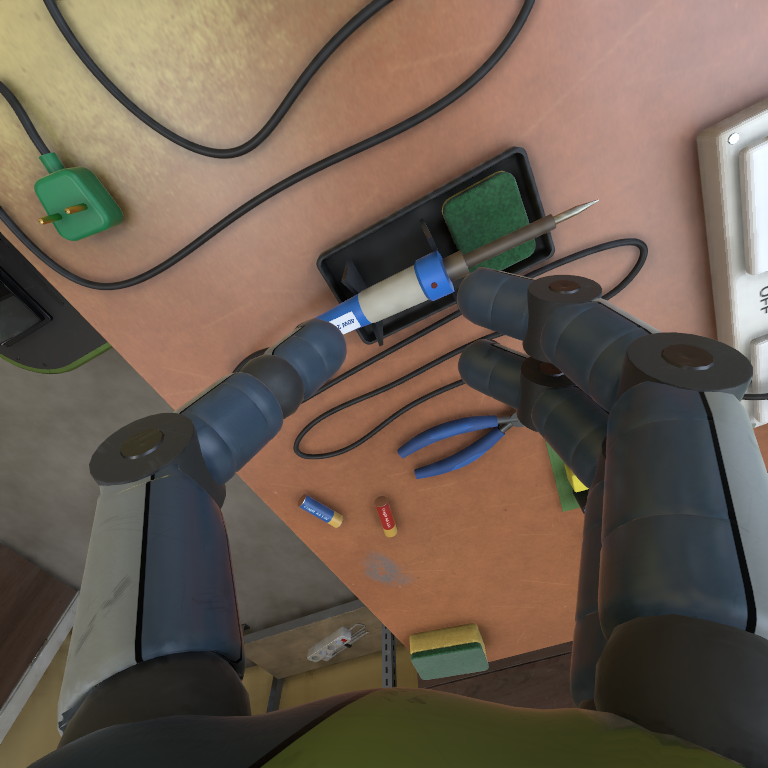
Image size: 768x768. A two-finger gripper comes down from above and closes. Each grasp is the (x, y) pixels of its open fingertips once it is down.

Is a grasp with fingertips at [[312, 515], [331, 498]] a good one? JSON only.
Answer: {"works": true}

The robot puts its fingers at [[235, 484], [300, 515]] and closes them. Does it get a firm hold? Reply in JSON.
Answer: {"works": false, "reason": "misses"}

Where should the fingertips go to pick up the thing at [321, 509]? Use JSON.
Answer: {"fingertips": [[287, 487], [353, 525]]}

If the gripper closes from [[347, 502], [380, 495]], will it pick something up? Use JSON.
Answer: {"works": false, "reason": "finger_hits_object"}

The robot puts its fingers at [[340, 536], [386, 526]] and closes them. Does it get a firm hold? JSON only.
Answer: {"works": false, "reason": "finger_hits_object"}

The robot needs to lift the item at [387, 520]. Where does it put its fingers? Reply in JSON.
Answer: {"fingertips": [[370, 516], [403, 510]]}

